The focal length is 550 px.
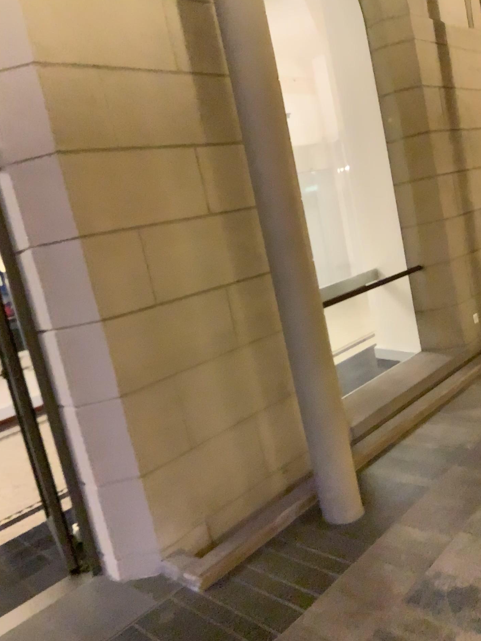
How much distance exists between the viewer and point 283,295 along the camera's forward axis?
2.69m

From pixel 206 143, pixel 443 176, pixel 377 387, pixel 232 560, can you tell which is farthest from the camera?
pixel 443 176

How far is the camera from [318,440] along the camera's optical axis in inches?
111

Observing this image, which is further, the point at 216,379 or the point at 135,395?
the point at 216,379

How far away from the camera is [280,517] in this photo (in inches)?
116

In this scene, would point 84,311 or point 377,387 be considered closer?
point 84,311

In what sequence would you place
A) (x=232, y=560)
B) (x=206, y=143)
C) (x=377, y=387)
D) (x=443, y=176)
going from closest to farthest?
(x=232, y=560) < (x=206, y=143) < (x=377, y=387) < (x=443, y=176)

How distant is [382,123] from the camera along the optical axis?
16.1 ft

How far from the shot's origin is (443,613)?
6.88ft

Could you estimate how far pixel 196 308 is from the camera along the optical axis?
298 centimetres

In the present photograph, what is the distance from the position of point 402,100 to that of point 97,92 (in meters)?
3.14

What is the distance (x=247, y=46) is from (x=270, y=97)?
25cm

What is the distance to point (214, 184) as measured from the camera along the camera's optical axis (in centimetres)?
310

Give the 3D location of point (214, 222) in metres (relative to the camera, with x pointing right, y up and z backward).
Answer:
(-0.15, 0.56, -3.09)

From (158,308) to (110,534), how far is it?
3.80 feet

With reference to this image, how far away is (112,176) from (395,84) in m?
3.20

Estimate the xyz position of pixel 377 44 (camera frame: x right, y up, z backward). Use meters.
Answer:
(1.19, 2.40, -4.72)

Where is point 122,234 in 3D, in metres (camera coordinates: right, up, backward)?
(-0.58, 0.42, -2.67)

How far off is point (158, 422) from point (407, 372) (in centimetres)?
266

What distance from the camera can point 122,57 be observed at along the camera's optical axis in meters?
2.68

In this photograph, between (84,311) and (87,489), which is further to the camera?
(87,489)

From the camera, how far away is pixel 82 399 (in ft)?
8.64

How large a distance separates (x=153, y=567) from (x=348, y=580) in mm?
973
